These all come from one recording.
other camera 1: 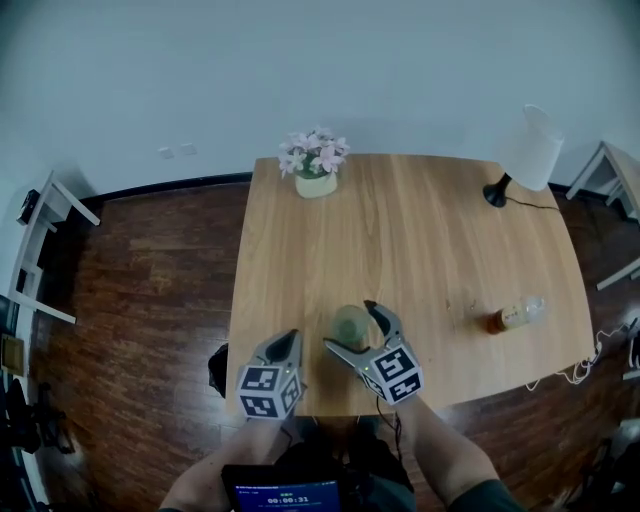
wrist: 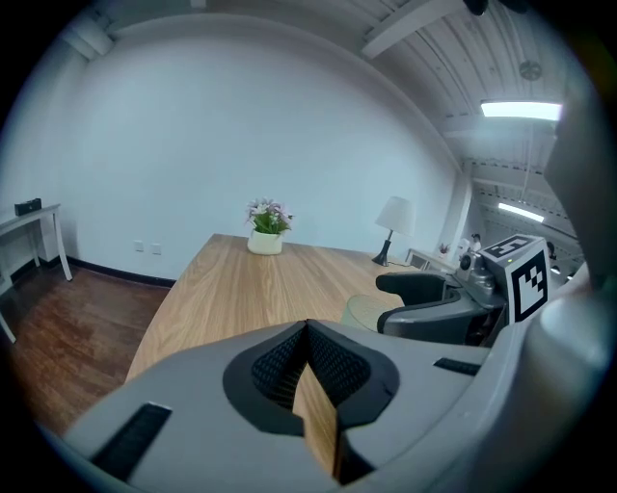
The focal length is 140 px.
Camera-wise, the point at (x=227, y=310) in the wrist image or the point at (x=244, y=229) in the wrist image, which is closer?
the point at (x=227, y=310) in the wrist image

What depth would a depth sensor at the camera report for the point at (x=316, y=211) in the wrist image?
about 1308 millimeters

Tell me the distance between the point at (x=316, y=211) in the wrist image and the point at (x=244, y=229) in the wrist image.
about 655 millimeters

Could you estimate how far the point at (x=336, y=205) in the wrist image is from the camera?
about 1352 millimeters

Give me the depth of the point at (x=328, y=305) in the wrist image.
about 313 millimeters

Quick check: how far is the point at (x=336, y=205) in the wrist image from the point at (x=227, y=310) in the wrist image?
about 1299 millimeters

